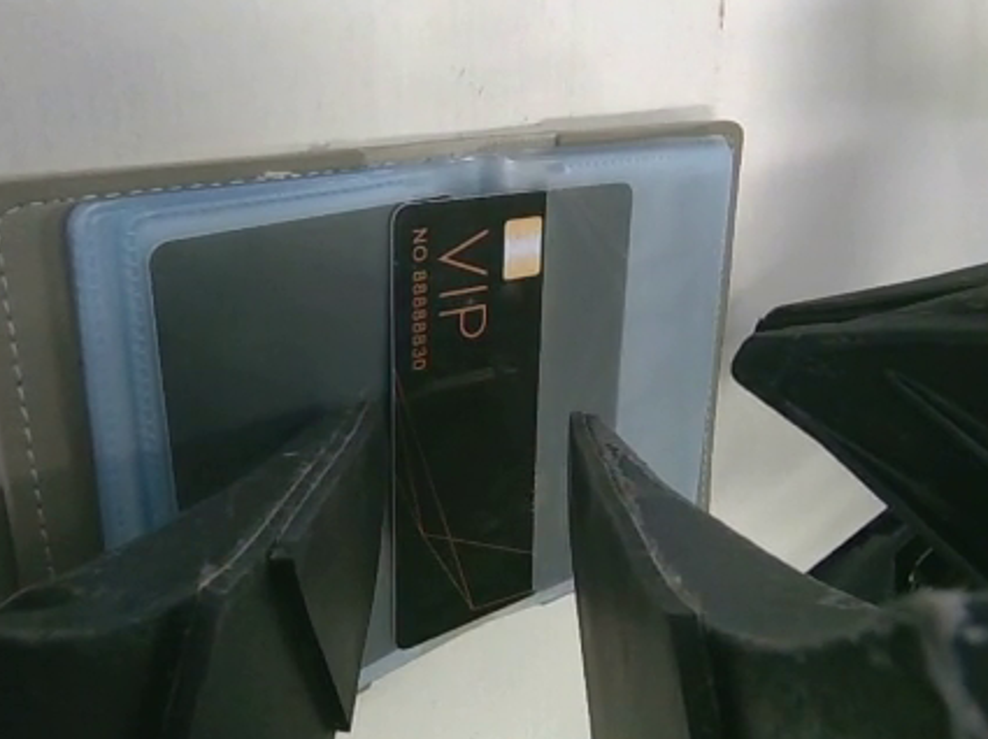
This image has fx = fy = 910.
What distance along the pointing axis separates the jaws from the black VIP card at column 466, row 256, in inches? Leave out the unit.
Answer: 1.0
